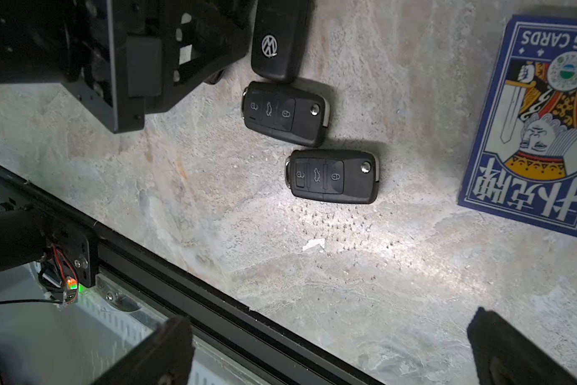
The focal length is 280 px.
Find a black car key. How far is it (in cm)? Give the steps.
Pixel: (325, 175)
Endpoints: (284, 173), (378, 178)
Apparent size = sqrt((378 - 284)^2 + (178 - 173)^2) = 94 px
Physical size: about 6.7 cm
Depth = focal length * physical size / apparent size = 280 * 6.7 / 94 = 20.0 cm
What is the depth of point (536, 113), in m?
0.142
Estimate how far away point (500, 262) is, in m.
0.175
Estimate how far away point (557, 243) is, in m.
0.163
